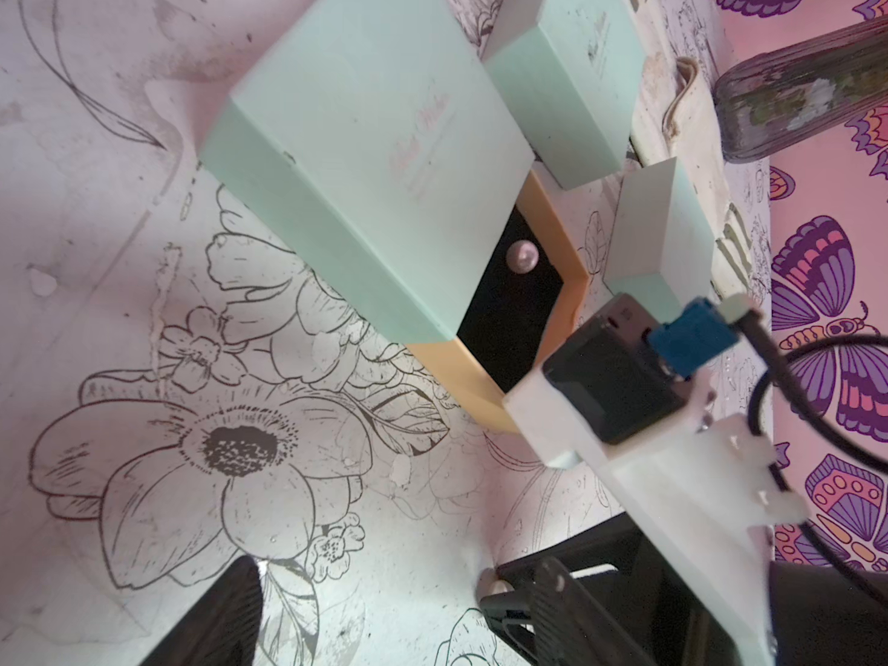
Q1. What forward distance along the gripper's pointing direction separates the fingertips from the mint-green drawer-style jewelry box at (365, 141)?
A1. 72 mm

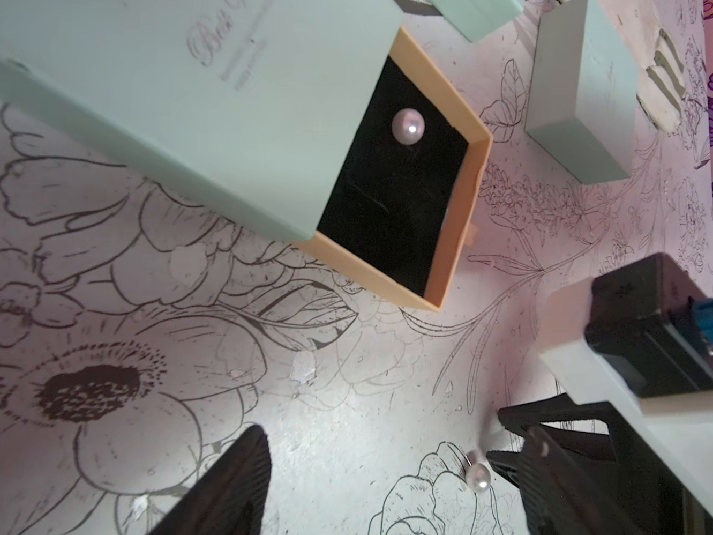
Q2. What forward distance along the gripper's pointing direction separates the fingertips from the mint drawer-style jewelry box at (198, 49)?
A2. 45 mm

